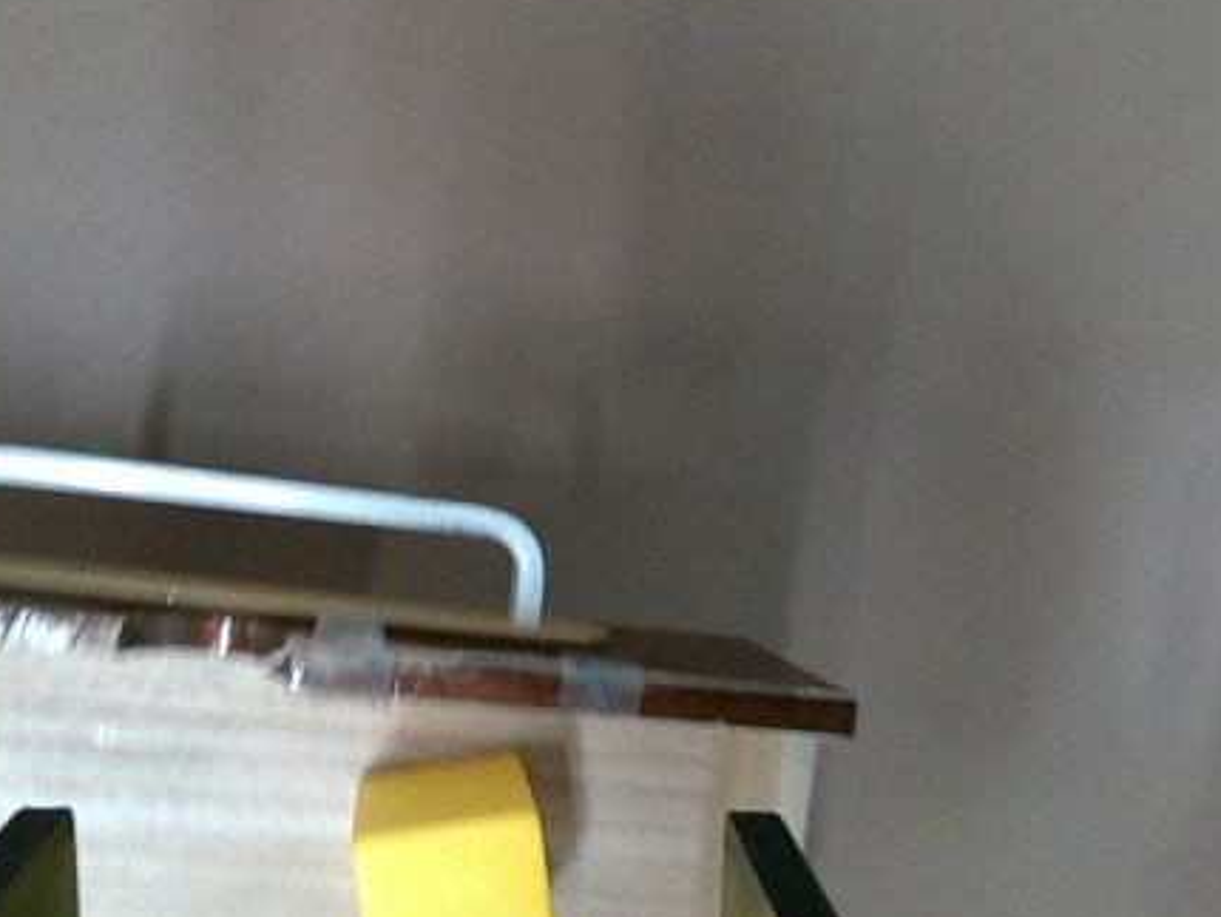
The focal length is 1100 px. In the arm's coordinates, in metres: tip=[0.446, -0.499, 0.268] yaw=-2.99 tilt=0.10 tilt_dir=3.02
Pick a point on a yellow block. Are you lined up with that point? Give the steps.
Yellow block: pixel (458, 887)
Spot straight below the gripper: (388, 621)
Gap right in the picture ≈ 0.016 m
Gap up in the picture ≈ -0.073 m
Picture right, in the arm's axes = (cos(yaw), sin(yaw)) = (cos(-2.99), sin(-2.99)) = (-0.989, -0.151)
Picture up, in the arm's axes = (-sin(yaw), cos(yaw)) = (0.151, -0.989)
Move = gap right × picture right + gap up × picture up = 0.016 × (-0.989, -0.151) + (-0.073) × (0.151, -0.989) = (-0.027, 0.070) m
Target = tip + move = (0.446, -0.499) + (-0.027, 0.070) = (0.419, -0.429) m
Distance to move = √((-0.027)² + 0.070²) = 0.075 m
Lined up (within 0.02 m)? 0.075 ≥ 0.02, so no
